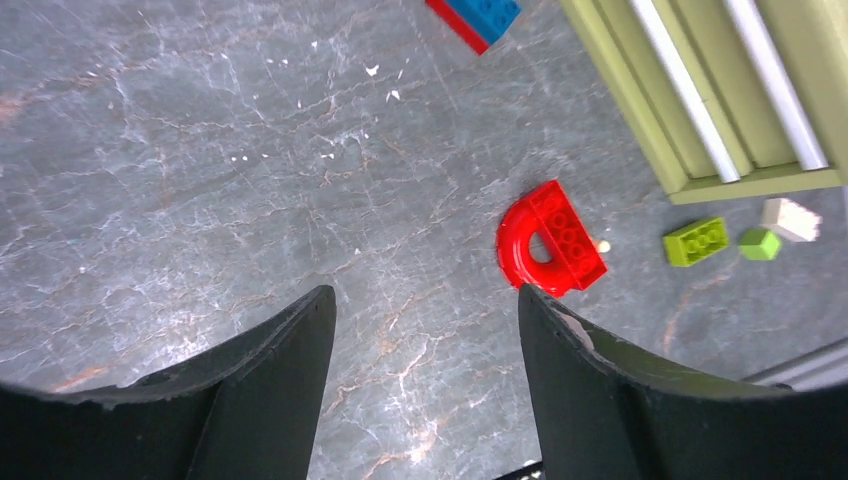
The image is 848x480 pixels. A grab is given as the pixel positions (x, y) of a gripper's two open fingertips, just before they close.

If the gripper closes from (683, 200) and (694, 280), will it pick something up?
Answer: No

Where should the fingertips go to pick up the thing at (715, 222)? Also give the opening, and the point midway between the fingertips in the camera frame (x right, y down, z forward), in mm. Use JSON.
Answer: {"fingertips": [[670, 274], [704, 208]], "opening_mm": 85, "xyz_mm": [267, -1, 445]}

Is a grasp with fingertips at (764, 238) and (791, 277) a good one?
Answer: No

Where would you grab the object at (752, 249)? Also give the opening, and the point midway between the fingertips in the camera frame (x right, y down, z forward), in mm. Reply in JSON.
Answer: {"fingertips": [[738, 224], [767, 263]], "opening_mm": 65, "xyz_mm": [361, 3, 480]}

